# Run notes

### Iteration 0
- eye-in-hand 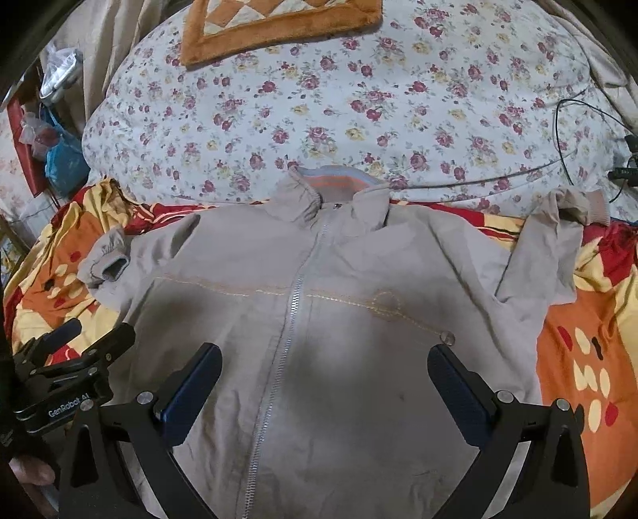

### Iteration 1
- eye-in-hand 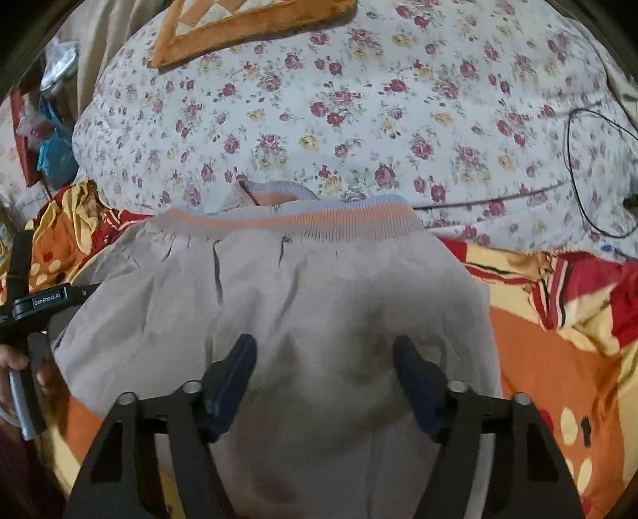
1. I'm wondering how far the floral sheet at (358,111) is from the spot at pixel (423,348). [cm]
Approx. 28.1 centimeters.
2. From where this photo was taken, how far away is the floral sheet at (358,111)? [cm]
Approx. 26.3 centimeters.
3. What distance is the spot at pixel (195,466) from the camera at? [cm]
Approx. 4.1 centimeters.
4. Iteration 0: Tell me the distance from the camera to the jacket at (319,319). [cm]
Approx. 21.6 centimeters.
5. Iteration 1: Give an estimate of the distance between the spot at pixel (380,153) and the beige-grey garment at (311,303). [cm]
Approx. 20.4 centimeters.
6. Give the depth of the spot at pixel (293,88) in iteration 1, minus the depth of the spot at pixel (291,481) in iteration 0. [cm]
15.4 centimeters.
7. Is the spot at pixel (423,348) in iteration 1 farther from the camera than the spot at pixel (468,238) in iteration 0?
Nope.
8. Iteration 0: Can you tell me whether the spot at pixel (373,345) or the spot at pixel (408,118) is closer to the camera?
The spot at pixel (373,345).
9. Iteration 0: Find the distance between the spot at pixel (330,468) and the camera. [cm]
Approx. 12.9 centimeters.
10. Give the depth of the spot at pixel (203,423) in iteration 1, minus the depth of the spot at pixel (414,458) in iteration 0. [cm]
-6.5 centimeters.
